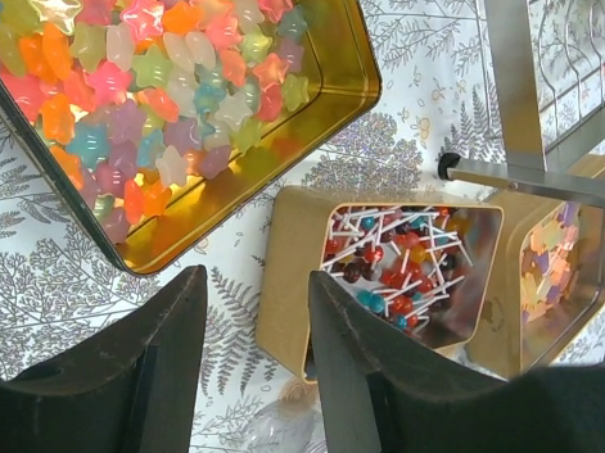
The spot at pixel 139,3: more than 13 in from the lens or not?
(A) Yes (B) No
(B) No
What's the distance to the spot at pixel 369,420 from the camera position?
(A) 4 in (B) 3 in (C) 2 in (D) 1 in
(B) 3 in
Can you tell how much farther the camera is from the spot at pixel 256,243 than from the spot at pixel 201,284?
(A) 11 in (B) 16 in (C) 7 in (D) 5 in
(C) 7 in
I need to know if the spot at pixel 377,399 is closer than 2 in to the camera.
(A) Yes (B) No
(B) No
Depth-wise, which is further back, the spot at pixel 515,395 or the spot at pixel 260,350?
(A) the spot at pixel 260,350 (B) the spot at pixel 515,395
(A) the spot at pixel 260,350
